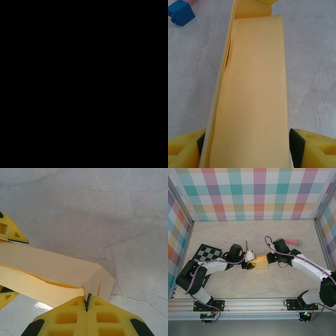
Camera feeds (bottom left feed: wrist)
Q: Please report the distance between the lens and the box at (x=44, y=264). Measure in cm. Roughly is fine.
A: 11 cm or so.
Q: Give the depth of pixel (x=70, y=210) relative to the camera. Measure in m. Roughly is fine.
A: It's 0.24 m away.
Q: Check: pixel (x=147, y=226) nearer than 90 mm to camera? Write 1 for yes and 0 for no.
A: 0
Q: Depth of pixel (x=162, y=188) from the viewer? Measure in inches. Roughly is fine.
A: Pixel (x=162, y=188) sits about 8 in away.
